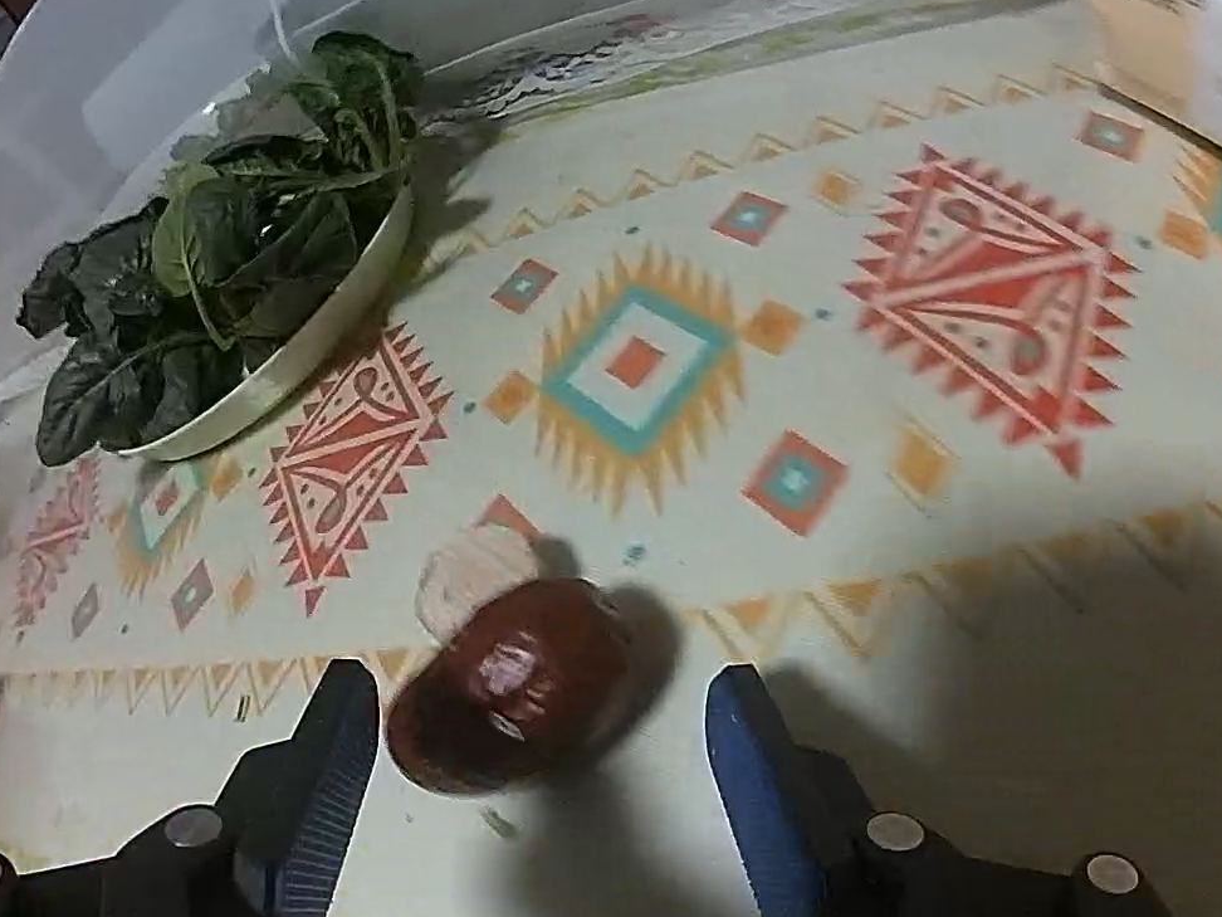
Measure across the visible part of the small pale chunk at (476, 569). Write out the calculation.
Real span ~ 2.9 cm
Edge pixels: (415, 613), (526, 535)
Apparent span = sqrt((526 - 415)**2 + (613 - 535)**2) = 136 px
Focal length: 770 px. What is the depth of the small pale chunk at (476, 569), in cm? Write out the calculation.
Depth = focal length * real span / apparent span = 770 * 2.9 / 136 = 16.4 cm
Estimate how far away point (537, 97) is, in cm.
28.4
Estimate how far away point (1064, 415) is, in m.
0.129
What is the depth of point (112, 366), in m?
0.249
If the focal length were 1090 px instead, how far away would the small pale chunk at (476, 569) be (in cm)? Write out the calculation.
Depth = focal length * real span / apparent span = 1090 * 2.9 / 136 = 23.2 cm
